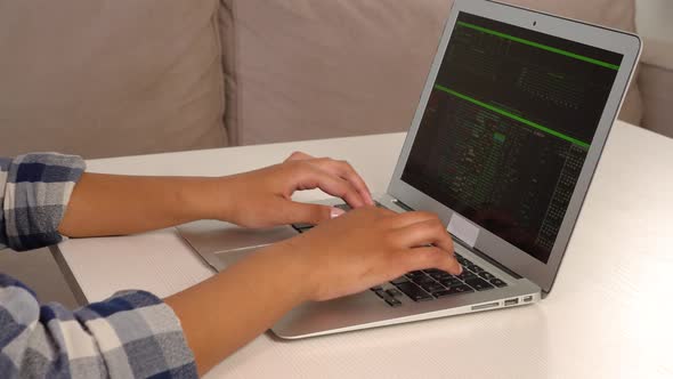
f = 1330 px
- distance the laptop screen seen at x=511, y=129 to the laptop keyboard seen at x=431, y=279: 15.6 cm
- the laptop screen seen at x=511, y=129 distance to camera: 115.3 cm
